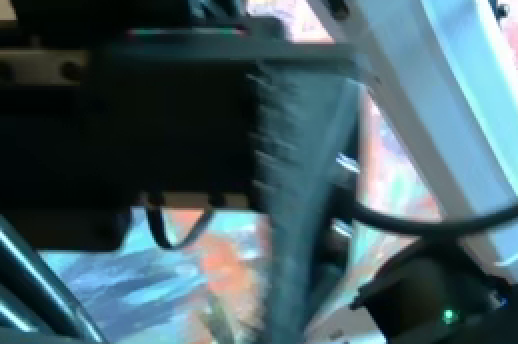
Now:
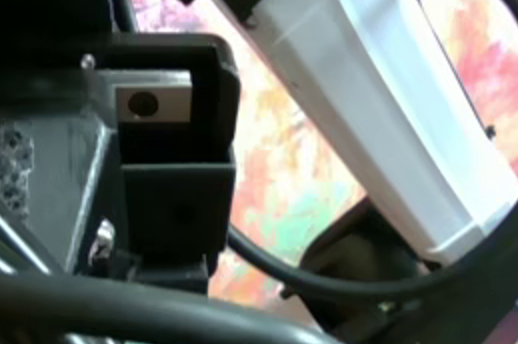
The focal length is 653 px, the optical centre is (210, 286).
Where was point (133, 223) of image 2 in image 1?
moved
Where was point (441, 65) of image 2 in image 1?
[515, 79]
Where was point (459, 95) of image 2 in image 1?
out of view
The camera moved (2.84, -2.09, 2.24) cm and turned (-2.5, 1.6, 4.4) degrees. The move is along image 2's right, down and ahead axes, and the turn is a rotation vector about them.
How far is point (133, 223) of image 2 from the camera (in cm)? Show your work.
Match in image 1: it moved, so can't triangulate
Depth by eye ≈ 15.1 cm
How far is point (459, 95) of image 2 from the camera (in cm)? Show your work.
Match in image 1: out of view, so can't triangulate
Depth by eye ≈ 27.2 cm
